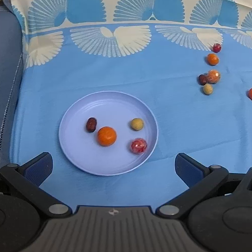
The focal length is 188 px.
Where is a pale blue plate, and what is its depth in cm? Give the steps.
Position in the image: (70, 142)
Edges: (58, 135), (157, 131)
Span in pixels = √((157 − 58)² + (135 − 131)²) = 99 px
Real span ≈ 19.8 cm
Depth = focal length × real span / span in pixels = 188 × 19.8 / 99 = 37.6 cm
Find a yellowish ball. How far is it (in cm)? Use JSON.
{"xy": [136, 124], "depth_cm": 38.4}
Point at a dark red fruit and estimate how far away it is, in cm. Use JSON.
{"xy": [91, 124], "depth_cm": 38.1}
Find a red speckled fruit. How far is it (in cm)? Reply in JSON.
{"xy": [138, 145], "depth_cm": 34.4}
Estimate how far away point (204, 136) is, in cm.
37.8
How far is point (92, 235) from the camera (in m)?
0.05
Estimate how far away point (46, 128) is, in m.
0.40
